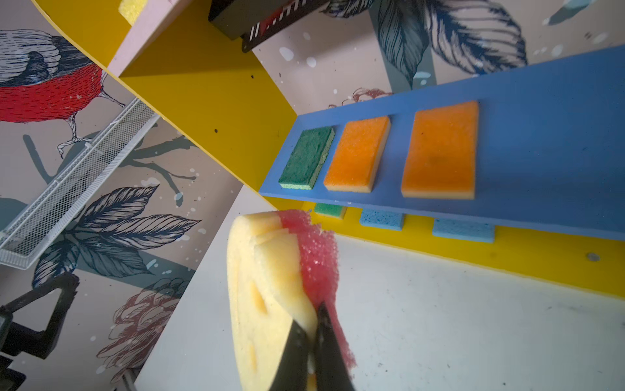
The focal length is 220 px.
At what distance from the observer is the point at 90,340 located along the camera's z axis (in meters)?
0.55

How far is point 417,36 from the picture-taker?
0.38 metres

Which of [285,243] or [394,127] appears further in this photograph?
[394,127]

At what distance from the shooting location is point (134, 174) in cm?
60.0

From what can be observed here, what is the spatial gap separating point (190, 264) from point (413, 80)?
79.2 cm

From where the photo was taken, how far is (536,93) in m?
0.24

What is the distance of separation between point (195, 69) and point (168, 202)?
18.18 inches

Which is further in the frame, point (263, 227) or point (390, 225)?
point (390, 225)

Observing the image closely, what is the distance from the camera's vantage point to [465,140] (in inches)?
9.32

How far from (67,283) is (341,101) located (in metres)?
0.56

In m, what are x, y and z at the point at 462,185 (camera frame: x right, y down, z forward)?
(0.150, -0.006, 0.218)

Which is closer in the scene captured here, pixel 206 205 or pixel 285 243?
pixel 285 243

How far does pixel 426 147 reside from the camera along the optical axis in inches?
10.22

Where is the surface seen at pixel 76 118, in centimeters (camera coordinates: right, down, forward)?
(-55.0, -16.3, 51.4)

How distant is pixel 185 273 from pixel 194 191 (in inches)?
9.82

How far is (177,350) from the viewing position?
1.767ft

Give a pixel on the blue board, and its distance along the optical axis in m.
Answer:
[541,135], 0.218 m

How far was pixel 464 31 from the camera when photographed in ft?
1.14
